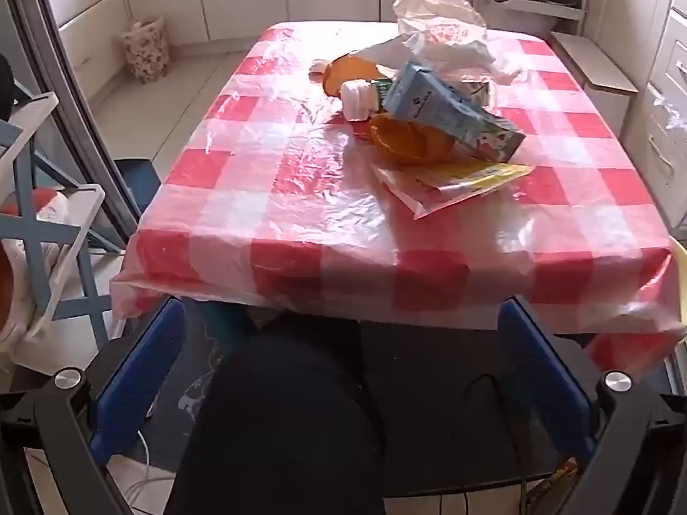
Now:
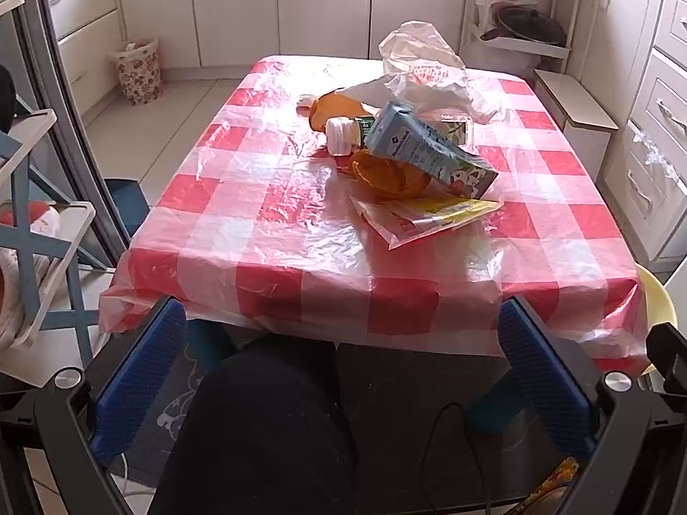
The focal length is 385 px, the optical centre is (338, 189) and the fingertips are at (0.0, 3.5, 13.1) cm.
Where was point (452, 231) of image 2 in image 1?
[481, 198]
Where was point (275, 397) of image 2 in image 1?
[296, 386]
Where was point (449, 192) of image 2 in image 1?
[475, 156]
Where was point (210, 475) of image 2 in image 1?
[226, 476]
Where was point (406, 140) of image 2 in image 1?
[428, 101]
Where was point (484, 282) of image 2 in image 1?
[515, 252]
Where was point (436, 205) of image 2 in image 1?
[462, 170]
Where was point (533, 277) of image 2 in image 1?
[566, 246]
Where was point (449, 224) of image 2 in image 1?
[478, 190]
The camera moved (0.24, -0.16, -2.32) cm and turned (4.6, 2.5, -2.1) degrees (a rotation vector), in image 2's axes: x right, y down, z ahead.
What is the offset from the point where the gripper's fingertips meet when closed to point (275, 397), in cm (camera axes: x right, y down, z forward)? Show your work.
In image 1: (296, 386)
Lens distortion: too large to triangulate
Estimated depth: about 22.7 cm
Right of the camera: about -4.2 cm
Down from the camera: about 13.9 cm
Offset = (right, down, depth) - fingertips = (-4.2, 13.9, 22.7) - (0.0, 3.5, 13.1) = (-4.2, 10.4, 9.6) cm
Would closing now pinch that exact spot? no
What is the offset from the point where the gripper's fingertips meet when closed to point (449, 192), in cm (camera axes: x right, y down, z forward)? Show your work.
In image 1: (475, 156)
Lens distortion: small
Corrected for the turn = (475, 156) rotated by (-4.6, -2.5, 2.1) degrees = (456, 192)
Disparity in x = 456 - 449 = 7 px, too small to triangulate
Estimated depth: about 36.0 cm
Right of the camera: about 10.7 cm
Down from the camera: about 0.2 cm
Offset = (right, down, depth) - fingertips = (10.7, 0.2, 36.0) - (0.0, 3.5, 13.1) = (10.7, -3.3, 22.9) cm
Would closing now pinch that exact spot? no
